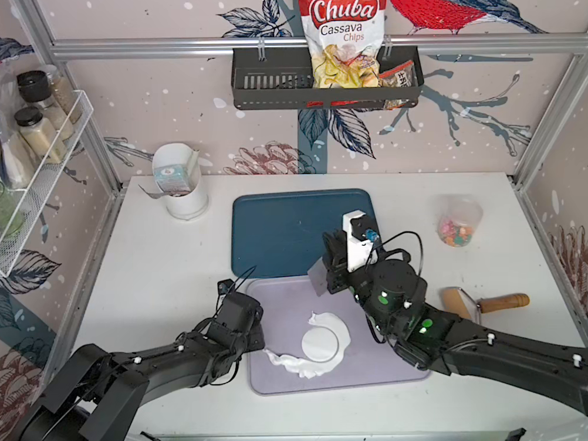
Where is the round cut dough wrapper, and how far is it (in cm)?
(320, 344), 91.1 cm
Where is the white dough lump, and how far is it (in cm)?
(308, 368), 86.8 cm
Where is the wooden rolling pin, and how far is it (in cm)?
(456, 302), 95.6 cm
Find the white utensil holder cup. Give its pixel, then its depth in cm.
(191, 206), 112.1 cm
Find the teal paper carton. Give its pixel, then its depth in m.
(172, 178), 1.062 m
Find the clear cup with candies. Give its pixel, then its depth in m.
(458, 219), 1.038 m
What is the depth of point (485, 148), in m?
1.219
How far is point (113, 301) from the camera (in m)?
0.996
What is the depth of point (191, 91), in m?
1.074
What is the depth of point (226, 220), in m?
1.134
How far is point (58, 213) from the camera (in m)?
1.009
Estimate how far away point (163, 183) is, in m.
1.072
